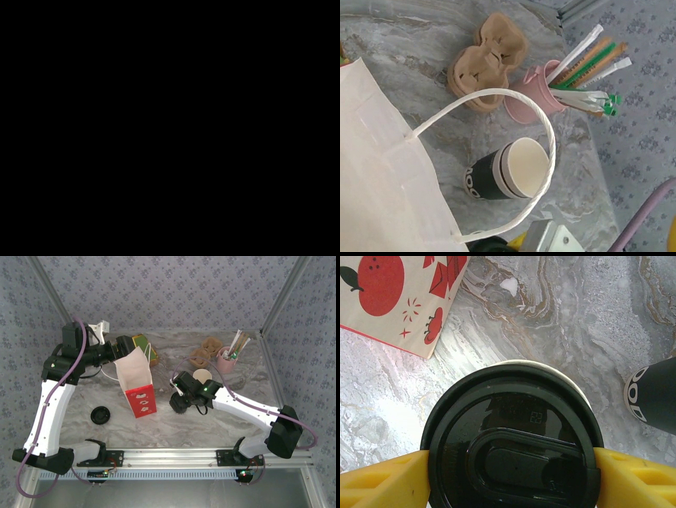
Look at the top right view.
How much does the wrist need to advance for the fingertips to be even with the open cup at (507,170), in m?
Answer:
I'd say 0.309 m.
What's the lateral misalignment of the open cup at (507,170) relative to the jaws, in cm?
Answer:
Roughly 1.4 cm right.
